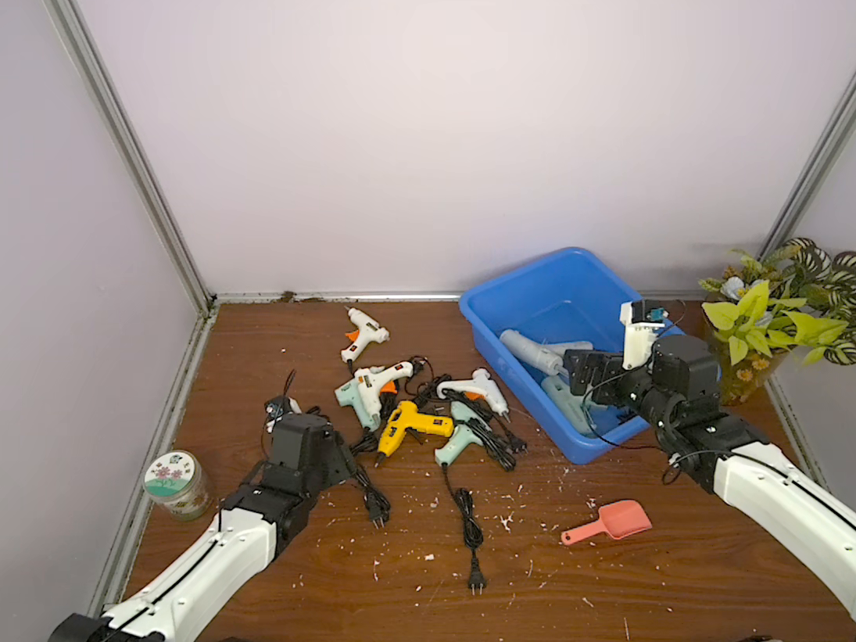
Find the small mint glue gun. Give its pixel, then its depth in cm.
(464, 435), 99.5 cm
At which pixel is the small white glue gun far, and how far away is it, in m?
(368, 330), 1.173 m
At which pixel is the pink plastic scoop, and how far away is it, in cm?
(627, 517), 91.2 cm
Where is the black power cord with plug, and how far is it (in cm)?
(473, 534), 89.7 cm
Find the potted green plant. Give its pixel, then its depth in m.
(753, 310), 0.872 m
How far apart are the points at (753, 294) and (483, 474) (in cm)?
51.8
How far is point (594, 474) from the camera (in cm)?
97.5
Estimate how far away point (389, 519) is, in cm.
91.6
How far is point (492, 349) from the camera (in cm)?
99.8
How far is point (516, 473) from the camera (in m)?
0.975
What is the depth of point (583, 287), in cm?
114.5
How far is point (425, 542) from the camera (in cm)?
89.8
